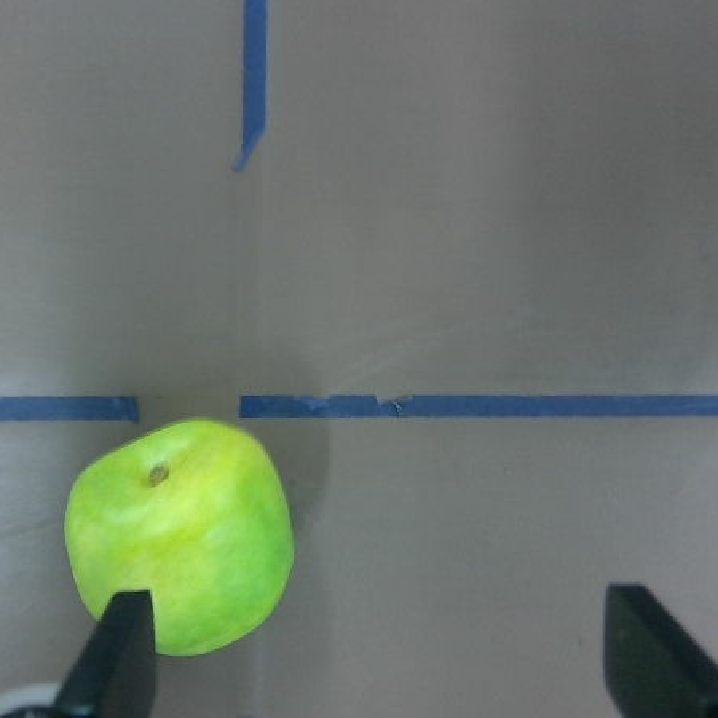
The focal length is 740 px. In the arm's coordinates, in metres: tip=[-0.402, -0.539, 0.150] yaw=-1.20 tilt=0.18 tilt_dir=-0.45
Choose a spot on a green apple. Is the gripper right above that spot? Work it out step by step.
Green apple: at (176, 517)
Going straight down, the gripper lands at: (299, 476)
Offset right in the image ≈ -0.048 m
Offset up in the image ≈ -0.001 m
Image right, in the arm's axes = (cos(yaw), sin(yaw)) = (cos(-1.20), sin(-1.20)) = (0.362, -0.932)
Image up, in the arm's axes = (-sin(yaw), cos(yaw)) = (0.932, 0.362)
Move = offset right · image right + offset up · image up = -0.048 · (0.362, -0.932) + (-0.001) · (0.932, 0.362) = (-0.018, 0.044) m
New position = tip + move = (-0.402, -0.539) + (-0.018, 0.044) = (-0.420, -0.495) m
Distance to move = √((-0.018)² + 0.044²) = 0.048 m
Lined up (within 0.02 m)? 0.048 ≥ 0.02, so no
